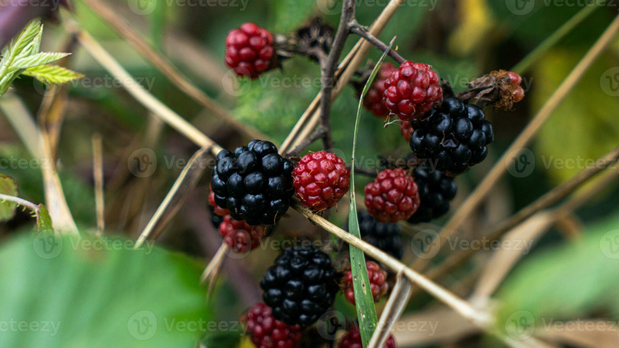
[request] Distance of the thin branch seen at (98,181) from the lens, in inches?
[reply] 7.8 in.
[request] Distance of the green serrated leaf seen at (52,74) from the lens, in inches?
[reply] 5.4 in.
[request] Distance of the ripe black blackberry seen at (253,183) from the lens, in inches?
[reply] 4.9 in.
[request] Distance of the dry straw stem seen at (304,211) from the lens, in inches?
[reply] 5.3 in.
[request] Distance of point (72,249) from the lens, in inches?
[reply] 4.7 in.
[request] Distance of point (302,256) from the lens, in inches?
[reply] 5.3 in.
